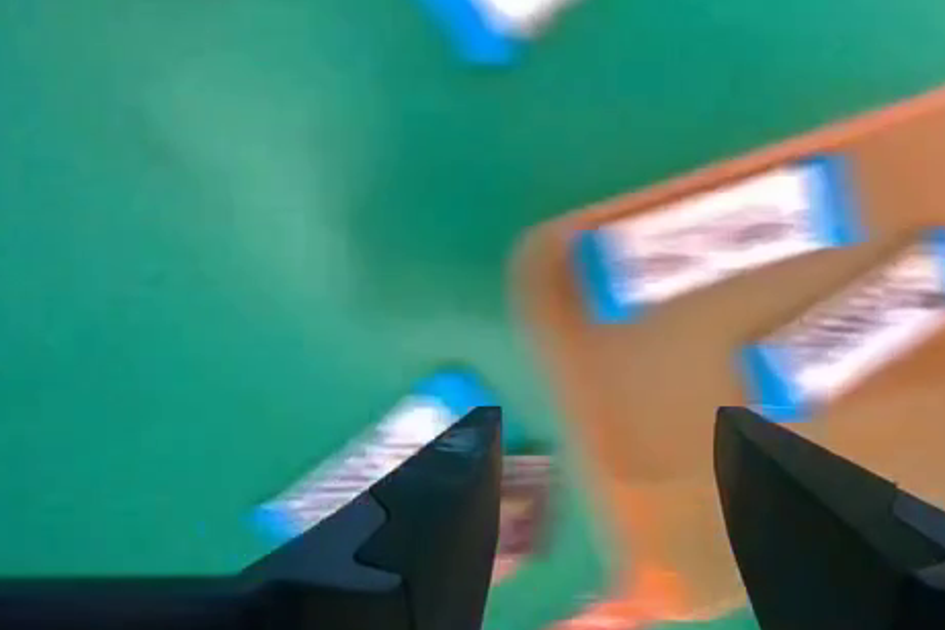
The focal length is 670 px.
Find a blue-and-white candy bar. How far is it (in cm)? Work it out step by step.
Pixel: (937, 282)
Edges: (845, 292), (888, 362)
Size in the image = √((888 - 845)² + (362 - 292)²) = 82 px
True size ≈ 3.1 cm
Distance from the camera = focal length × true size / size in the image = 670 × 3.1 / 82 = 25.3 cm
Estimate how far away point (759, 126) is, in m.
0.232
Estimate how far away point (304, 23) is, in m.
0.210
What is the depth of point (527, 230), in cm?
23.3
